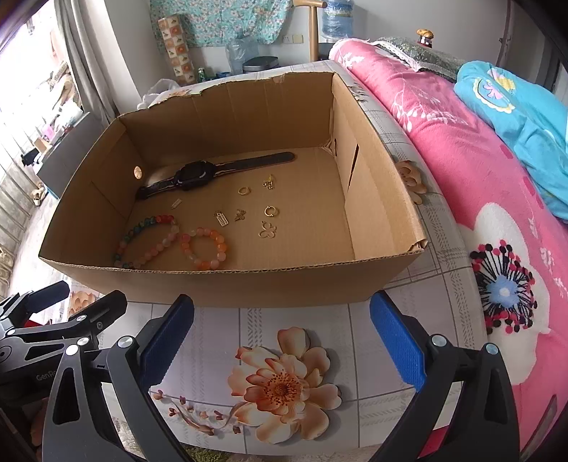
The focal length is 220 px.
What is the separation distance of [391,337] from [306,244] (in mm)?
145

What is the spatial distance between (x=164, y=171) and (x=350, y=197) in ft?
0.889

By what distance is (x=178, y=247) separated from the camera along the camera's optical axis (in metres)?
0.227

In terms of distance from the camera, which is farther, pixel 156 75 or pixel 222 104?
pixel 156 75

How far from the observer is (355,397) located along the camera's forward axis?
142 millimetres

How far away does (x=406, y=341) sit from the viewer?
0.067 meters

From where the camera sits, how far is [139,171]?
283 millimetres

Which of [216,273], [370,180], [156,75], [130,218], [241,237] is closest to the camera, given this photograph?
[216,273]

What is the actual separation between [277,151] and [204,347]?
0.256 m

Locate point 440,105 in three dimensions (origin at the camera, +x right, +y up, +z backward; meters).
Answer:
(0.334, 0.270, -0.325)

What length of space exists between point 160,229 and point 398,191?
9.94 inches

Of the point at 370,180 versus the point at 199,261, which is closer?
the point at 370,180

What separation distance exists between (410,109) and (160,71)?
6.673 ft

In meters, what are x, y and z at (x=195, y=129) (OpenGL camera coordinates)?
(-0.117, 0.136, -0.257)

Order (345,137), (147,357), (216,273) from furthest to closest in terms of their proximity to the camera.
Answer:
(345,137), (216,273), (147,357)

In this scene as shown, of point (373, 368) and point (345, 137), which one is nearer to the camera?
point (373, 368)

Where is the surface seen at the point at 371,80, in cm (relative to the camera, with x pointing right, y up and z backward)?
(21.2, 36.3, -41.2)

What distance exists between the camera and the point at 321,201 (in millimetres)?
244

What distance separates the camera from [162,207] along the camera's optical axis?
0.854ft

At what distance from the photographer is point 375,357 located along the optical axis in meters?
0.156

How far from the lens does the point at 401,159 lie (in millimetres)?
253

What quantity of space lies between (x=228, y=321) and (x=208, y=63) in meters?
2.181

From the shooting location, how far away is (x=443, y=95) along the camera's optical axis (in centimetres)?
35.9
